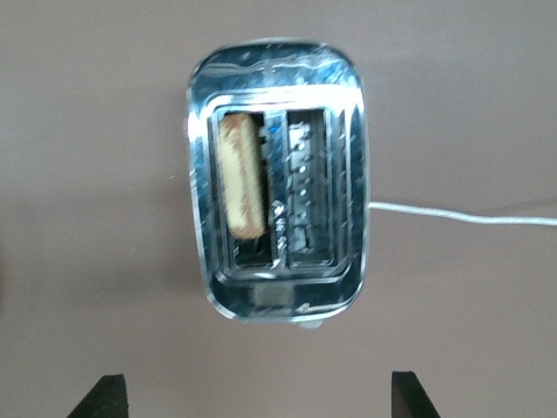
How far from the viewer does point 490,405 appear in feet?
2.062

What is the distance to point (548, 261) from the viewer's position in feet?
1.927

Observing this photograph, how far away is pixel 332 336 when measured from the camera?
61.2cm

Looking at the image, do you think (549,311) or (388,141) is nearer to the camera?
(388,141)

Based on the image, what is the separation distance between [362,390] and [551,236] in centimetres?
33.2

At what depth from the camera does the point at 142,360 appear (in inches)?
24.51

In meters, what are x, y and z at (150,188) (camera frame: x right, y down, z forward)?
(-0.163, -0.026, 0.578)

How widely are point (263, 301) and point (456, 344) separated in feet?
1.117

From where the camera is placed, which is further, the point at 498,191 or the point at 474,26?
the point at 498,191

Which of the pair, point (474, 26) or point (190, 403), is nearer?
point (474, 26)

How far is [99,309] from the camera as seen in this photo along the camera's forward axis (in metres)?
0.609

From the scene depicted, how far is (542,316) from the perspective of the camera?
60.2cm

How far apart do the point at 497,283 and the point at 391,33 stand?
1.165ft

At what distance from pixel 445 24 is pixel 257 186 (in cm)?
32.8

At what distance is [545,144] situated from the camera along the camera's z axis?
55.9cm

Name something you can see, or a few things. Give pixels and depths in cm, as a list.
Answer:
- toaster [279,193]: 40.1 cm

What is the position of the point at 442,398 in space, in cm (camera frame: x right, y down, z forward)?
(23.5, 27.2, 62.8)

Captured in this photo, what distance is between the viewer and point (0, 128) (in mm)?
566
